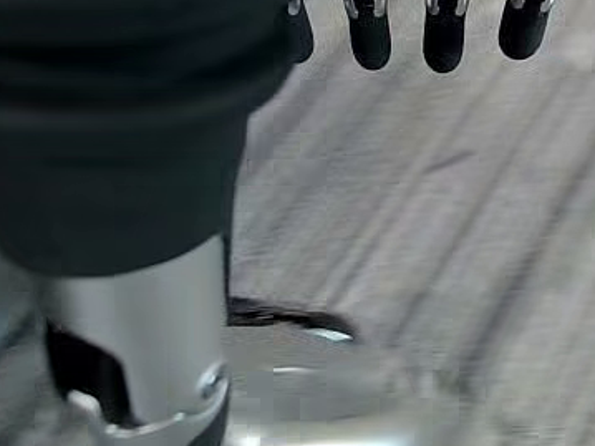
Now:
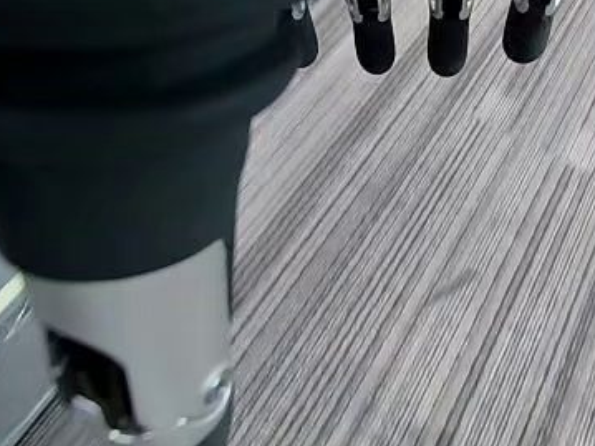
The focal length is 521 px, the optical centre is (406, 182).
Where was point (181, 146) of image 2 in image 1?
on the gripper
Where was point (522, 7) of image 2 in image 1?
on the gripper
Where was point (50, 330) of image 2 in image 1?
on the gripper
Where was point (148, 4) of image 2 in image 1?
on the gripper
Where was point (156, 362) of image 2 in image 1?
on the gripper
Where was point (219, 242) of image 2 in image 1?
on the gripper
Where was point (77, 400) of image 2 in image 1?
on the gripper
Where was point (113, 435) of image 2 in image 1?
on the gripper
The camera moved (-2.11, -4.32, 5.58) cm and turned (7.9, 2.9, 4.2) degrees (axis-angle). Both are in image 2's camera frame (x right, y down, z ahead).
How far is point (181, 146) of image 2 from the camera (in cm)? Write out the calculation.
In image 1: it moves with the camera, so can't triangulate
Estimated depth ≈ 5.4 cm
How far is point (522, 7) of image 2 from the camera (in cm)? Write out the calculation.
In image 1: it moves with the camera, so can't triangulate
Estimated depth ≈ 14.8 cm
